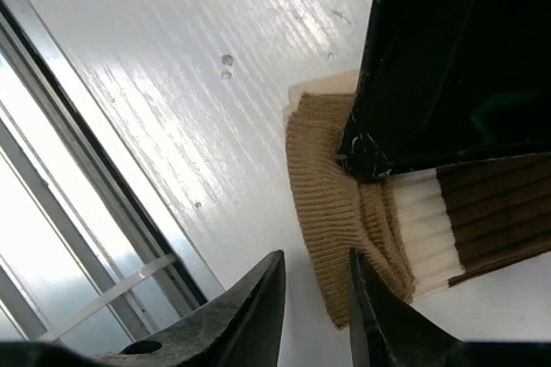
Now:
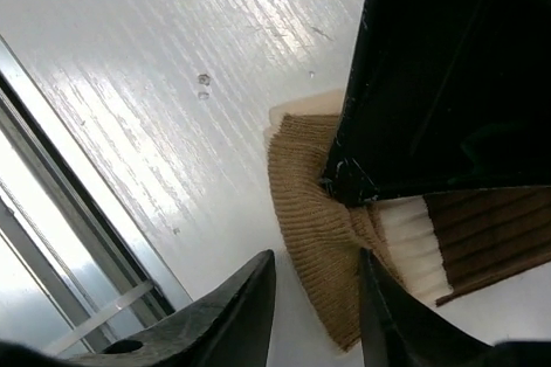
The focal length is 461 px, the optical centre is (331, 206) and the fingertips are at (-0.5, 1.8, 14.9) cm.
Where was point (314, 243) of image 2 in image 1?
[325, 222]
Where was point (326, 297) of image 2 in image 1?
[335, 280]
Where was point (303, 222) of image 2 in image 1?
[316, 199]
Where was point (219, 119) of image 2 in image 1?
[241, 98]
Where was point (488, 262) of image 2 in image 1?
[502, 243]
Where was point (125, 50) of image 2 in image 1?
[154, 33]
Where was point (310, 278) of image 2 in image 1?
[321, 260]
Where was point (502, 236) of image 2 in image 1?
[516, 219]
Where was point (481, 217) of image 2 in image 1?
[495, 199]
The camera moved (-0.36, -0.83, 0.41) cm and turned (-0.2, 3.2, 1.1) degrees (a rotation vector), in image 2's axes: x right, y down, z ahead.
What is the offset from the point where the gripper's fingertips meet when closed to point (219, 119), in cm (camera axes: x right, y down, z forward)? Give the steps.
Same point in image 1: (241, 98)
Lens distortion: small
Without the rotation = (241, 98) rotated by (0.2, -3.2, -1.1) degrees = (212, 97)
Parallax in y = 97 - 119 = -22 px
Pixels from centre = 97 - 206 = -109 px
Depth = (focal length × move down - pixels from centre × move ahead) / parallax = (461 × (-0.83) - (-109) × 0.41) / (-22) = (-382.63 - (-44.69)) / (-22) = -337.94 / (-22) = 15.4 cm
Right of the camera = (x - centre x) × depth / focal length = (219 - 331) × 15.4 / 461 = -3.7 cm
Down from the camera = (y - centre y) × depth / focal length = (119 - 206) × 15.4 / 461 = -2.9 cm
From the fingertips = (right, down, depth) - fingertips = (-3.7, -2.9, 15.4) - (-0.5, 1.8, 14.9) = (-3.2, -4.7, 0.5) cm
Between the fingers? no
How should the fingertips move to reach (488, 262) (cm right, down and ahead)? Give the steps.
Same point in image 1: (502, 243)
Lens distortion: small
Without the rotation = (502, 243) rotated by (0.2, -3.2, -1.1) degrees = (474, 238)
Parallax in y = 238 - 262 = -24 px
Pixels from centre = 238 - 206 = 32 px
Depth = (focal length × move down - pixels from centre × move ahead) / parallax = (461 × (-0.83) - 32 × 0.41) / (-24) = (-382.63 - 13.12) / (-24) = -395.75 / (-24) = 16.5 cm
Right of the camera = (x - centre x) × depth / focal length = (488 - 331) × 16.5 / 461 = 5.6 cm
Down from the camera = (y - centre y) × depth / focal length = (262 - 206) × 16.5 / 461 = 2.0 cm
From the fingertips = (right, down, depth) - fingertips = (5.6, 2.0, 16.5) - (-0.5, 1.8, 14.9) = (6.1, 0.2, 1.6) cm
Between the fingers? no
